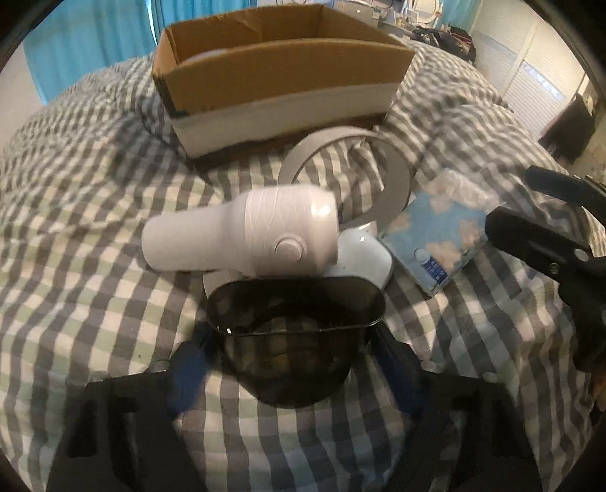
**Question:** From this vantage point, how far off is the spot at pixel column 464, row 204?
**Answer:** approximately 10.9 cm

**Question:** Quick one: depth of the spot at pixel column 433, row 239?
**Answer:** approximately 11.9 cm

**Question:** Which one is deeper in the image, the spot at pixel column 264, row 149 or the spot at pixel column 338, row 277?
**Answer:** the spot at pixel column 264, row 149

